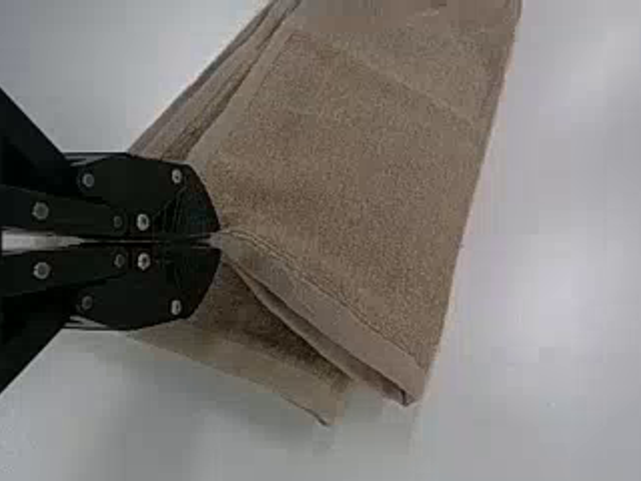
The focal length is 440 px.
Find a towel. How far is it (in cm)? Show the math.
Pixel: (327, 127)
Edge pixels: (137, 141), (465, 222)
Size in the image = √((465 − 137)² + (222 − 141)²) = 338 px
Real size ≈ 19.9 cm
Depth = focal length × real size / size in the image = 440 × 19.9 / 338 = 25.9 cm
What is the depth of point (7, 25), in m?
0.24
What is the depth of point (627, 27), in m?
0.51
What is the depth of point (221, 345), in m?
0.21
